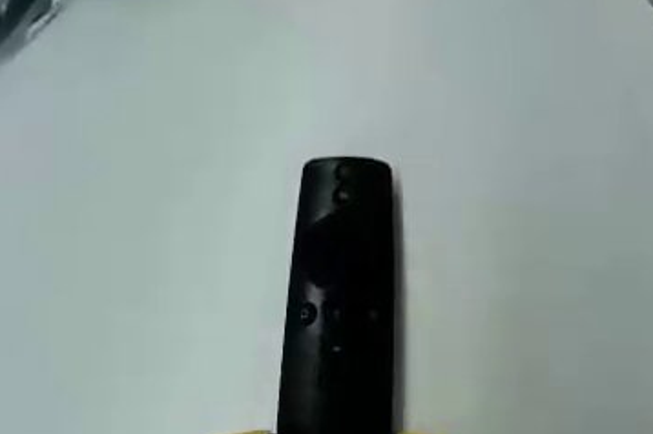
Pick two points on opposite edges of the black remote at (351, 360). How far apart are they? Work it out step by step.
Real size ≈ 3.5 cm
Edge pixels: (284, 354), (393, 364)
Size in the image = √((393 − 284)² + (364 − 354)²) = 109 px
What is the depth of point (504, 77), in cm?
18.9
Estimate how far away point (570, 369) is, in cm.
12.6
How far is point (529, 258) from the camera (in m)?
0.147
